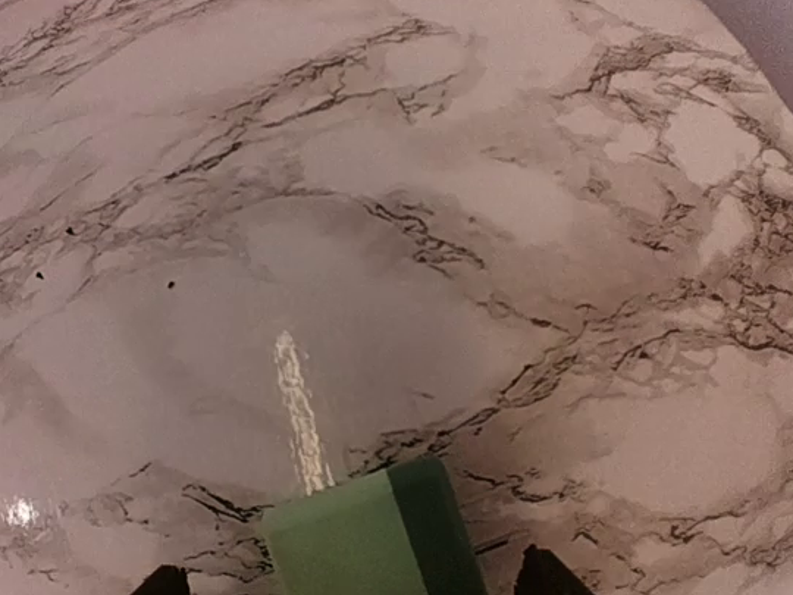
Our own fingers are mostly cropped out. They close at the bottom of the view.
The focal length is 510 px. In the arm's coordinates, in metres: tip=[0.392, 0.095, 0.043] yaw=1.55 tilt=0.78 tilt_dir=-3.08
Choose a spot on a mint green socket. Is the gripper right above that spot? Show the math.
Mint green socket: at (375, 563)
Spot straight below the gripper: (347, 584)
Gap right in the picture ≈ 0.007 m
Gap up in the picture ≈ 0.005 m
Picture right, in the arm's axes = (cos(yaw), sin(yaw)) = (cos(1.55), sin(1.55)) = (0.021, 1.000)
Picture up, in the arm's axes = (-sin(yaw), cos(yaw)) = (-1.000, 0.021)
Move = gap right × picture right + gap up × picture up = 0.007 × (0.021, 1.000) + 0.005 × (-1.000, 0.021) = (-0.005, 0.007) m
New position = tip + move = (0.392, 0.095) + (-0.005, 0.007) = (0.387, 0.102) m
Length of the move = √((-0.005)² + 0.007²) = 0.009 m
Lined up (within 0.02 m)? 0.009 < 0.02, so yes
